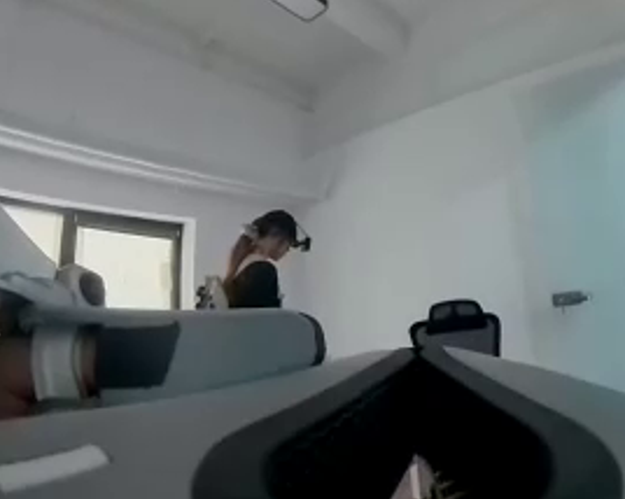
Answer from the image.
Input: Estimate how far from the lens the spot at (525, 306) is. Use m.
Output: 1.94
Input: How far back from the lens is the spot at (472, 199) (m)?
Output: 2.23
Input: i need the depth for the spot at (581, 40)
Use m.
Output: 1.60
